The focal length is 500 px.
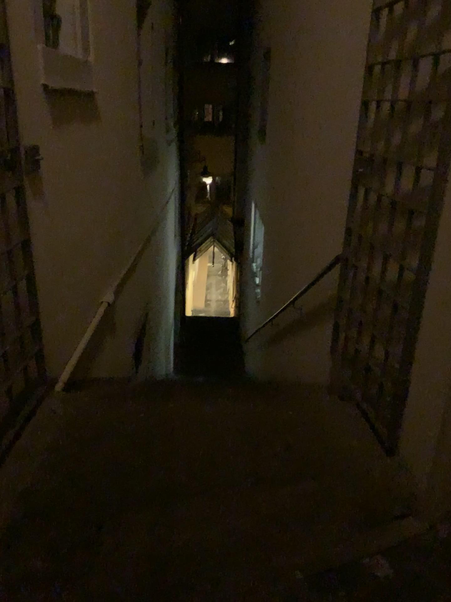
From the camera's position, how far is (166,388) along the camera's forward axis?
8.16 ft

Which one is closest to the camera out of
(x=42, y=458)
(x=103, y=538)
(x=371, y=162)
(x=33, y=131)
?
(x=103, y=538)

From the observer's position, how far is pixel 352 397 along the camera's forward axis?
8.44 ft

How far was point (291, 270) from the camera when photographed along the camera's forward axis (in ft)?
14.8

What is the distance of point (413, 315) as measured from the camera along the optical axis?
191 cm

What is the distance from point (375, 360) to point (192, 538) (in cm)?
118

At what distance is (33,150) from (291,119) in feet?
9.85

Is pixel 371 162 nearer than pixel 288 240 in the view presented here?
Yes

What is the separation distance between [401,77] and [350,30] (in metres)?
1.10

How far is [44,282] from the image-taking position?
255 centimetres

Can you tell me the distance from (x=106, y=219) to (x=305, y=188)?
1690 mm

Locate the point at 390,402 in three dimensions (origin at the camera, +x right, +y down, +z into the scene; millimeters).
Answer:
(739, 481, 2230)

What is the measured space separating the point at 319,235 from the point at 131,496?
281 centimetres

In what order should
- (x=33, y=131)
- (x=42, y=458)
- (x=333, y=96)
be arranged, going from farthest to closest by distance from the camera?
(x=333, y=96) > (x=33, y=131) > (x=42, y=458)

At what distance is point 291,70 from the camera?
4664 mm

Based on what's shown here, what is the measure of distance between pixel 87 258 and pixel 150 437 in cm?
158

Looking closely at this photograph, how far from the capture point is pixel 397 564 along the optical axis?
1.58m

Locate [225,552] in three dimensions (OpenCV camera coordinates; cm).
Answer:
(0, 83, 161)

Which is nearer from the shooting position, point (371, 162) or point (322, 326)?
point (371, 162)

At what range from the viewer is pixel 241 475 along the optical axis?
194 cm

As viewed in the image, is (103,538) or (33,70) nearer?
(103,538)

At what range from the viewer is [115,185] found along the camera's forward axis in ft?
13.3

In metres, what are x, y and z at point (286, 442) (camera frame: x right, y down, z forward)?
(0.27, 0.63, 2.14)
